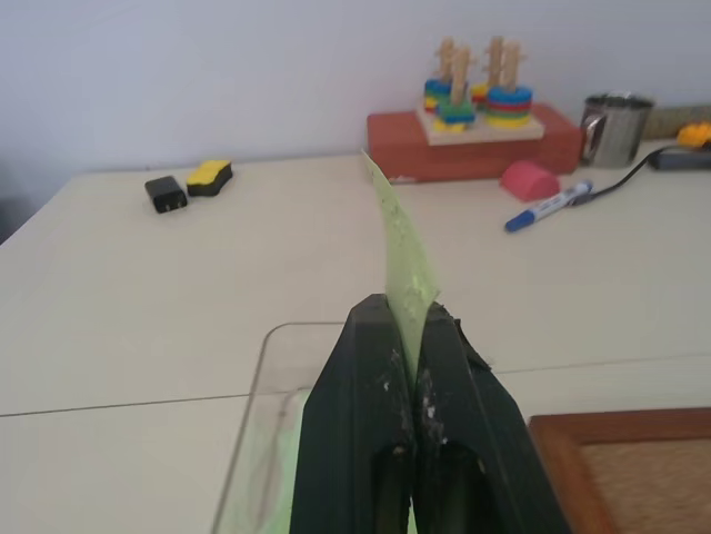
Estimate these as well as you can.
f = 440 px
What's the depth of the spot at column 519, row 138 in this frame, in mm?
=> Looks like 501 millimetres.
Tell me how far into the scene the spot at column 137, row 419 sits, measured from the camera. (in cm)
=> 27.6 centimetres.
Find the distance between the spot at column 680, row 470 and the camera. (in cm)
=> I'd estimate 21.5 centimetres.
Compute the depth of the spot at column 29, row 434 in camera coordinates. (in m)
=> The camera is 0.273 metres from the spot at column 29, row 434.
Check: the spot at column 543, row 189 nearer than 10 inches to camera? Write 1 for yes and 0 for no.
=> 0
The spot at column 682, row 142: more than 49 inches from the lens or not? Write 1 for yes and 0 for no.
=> 0
